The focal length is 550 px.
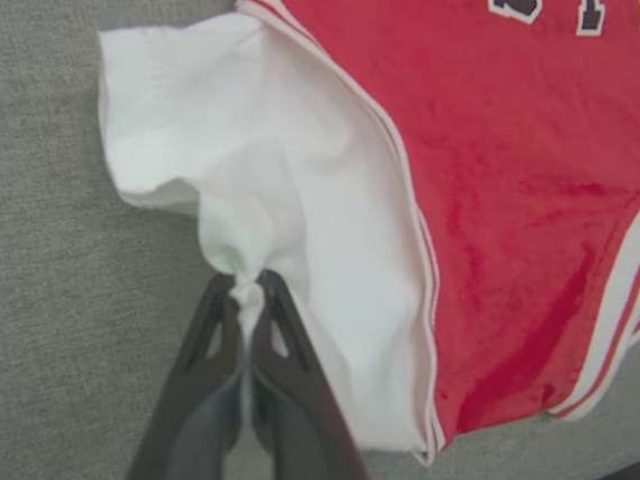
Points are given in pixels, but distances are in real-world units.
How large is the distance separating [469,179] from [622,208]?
0.221ft

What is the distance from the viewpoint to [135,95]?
0.467 feet

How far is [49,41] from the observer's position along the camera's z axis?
0.507 feet

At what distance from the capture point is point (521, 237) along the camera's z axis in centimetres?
20.9

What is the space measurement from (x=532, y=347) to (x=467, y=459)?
0.05 metres

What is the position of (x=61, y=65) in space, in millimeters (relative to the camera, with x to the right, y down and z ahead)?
(-78, -54, 155)

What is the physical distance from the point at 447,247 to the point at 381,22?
8.1 centimetres

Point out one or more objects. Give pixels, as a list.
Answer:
- garment [344,210]

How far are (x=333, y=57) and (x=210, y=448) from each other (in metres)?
0.14

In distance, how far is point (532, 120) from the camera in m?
0.22

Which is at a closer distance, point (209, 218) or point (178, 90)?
point (209, 218)

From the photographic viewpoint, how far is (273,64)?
16.7 centimetres

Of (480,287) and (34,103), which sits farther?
(480,287)

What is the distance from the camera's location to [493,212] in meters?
0.20

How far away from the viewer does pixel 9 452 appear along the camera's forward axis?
143 millimetres

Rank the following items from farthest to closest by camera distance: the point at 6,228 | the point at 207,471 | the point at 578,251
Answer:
the point at 578,251 > the point at 6,228 > the point at 207,471

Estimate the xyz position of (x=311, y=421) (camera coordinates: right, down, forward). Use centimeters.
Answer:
(-0.1, 2.3, 7.1)

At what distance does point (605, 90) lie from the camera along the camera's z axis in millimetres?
237
